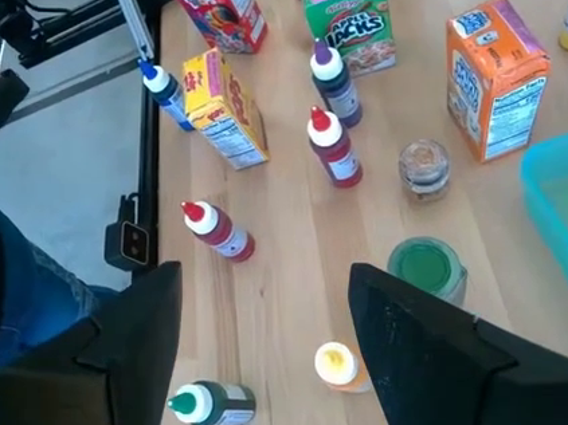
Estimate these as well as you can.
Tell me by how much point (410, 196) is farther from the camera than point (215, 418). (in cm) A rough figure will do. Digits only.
10
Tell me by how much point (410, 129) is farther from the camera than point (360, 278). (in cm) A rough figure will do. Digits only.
36
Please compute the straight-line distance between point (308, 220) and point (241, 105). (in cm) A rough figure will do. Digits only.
14
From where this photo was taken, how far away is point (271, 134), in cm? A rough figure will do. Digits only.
51
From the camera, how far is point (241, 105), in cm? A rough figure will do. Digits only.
45
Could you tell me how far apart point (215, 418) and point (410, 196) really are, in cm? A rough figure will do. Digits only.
27
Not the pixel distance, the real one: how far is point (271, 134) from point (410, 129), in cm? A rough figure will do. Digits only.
15
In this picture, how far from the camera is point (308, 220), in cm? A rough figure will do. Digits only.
46
